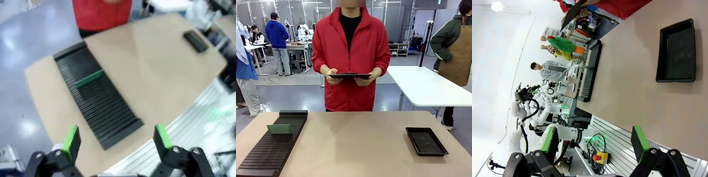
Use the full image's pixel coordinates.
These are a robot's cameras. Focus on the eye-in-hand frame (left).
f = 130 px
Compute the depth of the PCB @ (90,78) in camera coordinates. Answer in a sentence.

The photo places the PCB @ (90,78) at a depth of 20.8 inches.

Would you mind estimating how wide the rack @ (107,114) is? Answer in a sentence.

Measured across, the rack @ (107,114) comes to 6.8 inches.

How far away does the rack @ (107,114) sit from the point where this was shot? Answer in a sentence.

In this image, the depth of the rack @ (107,114) is roughly 19.9 inches.

